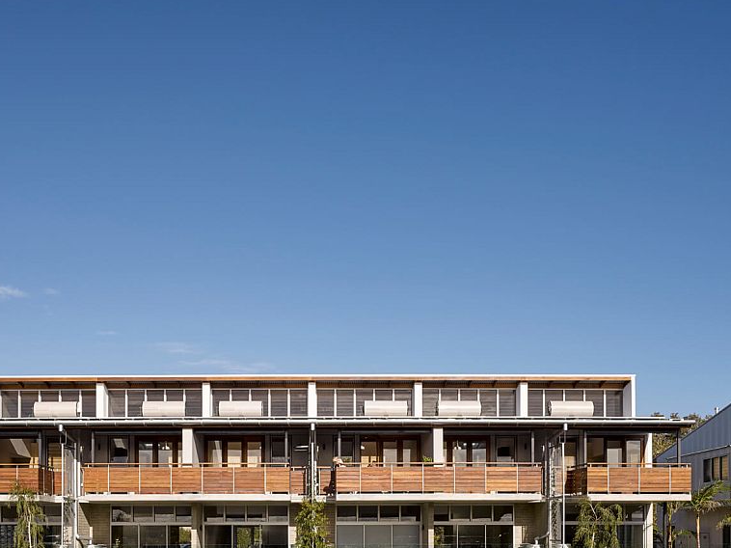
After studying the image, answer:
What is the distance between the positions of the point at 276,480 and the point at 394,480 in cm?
399

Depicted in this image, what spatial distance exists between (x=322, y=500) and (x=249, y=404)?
16.0 ft

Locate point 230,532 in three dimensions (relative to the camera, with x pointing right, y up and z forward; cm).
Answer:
(-476, -907, 3712)

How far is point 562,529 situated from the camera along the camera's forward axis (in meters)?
35.6

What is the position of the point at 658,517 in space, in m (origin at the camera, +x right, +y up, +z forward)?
(12.75, -10.62, 46.48)

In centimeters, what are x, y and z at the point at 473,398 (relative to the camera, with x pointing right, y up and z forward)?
(401, -467, 3988)

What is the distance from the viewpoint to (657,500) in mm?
35965

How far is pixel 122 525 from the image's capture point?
122 feet

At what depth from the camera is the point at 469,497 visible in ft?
118

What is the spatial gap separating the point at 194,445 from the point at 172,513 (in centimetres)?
251

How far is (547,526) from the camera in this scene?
36.4 metres

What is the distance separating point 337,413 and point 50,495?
35.1ft

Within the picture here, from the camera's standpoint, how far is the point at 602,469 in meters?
35.6

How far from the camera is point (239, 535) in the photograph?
121 feet

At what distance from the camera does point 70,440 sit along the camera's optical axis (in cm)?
3726

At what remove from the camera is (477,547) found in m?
37.0

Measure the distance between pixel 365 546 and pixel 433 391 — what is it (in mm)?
6587

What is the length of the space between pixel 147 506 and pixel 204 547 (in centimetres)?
256
